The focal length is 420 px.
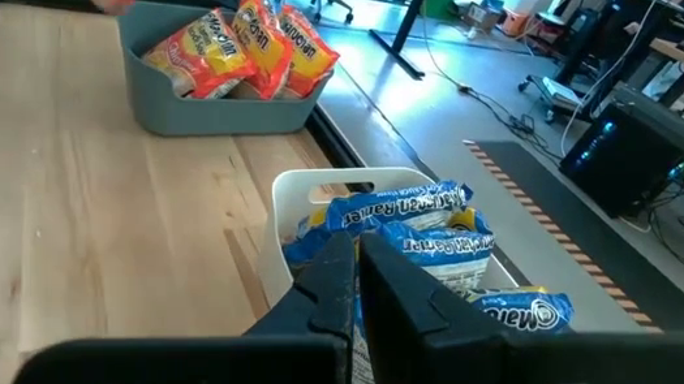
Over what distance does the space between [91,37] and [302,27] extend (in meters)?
0.265

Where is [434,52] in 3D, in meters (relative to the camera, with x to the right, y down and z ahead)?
(0.798, -1.207, 3.650)

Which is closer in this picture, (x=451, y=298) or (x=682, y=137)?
(x=451, y=298)

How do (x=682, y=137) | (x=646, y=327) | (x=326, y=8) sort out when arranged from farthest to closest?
(x=326, y=8) > (x=682, y=137) > (x=646, y=327)

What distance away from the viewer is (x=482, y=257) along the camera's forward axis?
0.270 m

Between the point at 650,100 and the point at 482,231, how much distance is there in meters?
2.852

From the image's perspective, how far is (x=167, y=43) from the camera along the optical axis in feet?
1.360

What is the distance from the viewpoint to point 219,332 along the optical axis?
275mm

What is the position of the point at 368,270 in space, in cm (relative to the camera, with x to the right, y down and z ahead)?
(0.5, 1.6, 8.9)

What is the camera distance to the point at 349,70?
282.0 cm

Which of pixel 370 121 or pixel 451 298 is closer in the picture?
pixel 451 298

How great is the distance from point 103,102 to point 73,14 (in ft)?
0.654

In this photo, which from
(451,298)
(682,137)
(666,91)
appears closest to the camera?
(451,298)

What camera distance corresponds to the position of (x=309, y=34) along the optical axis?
17.11 inches

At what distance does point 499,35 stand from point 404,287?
5431 mm

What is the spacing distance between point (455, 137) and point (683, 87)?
4.852ft

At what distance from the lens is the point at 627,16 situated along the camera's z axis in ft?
10.029

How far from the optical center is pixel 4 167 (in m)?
0.309

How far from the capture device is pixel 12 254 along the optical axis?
26.2 cm

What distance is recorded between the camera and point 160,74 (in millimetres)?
339

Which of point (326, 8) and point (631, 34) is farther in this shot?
point (326, 8)

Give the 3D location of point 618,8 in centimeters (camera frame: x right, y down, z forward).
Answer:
(202.2, -134.8, 312.2)

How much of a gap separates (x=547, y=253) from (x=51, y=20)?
2035 mm
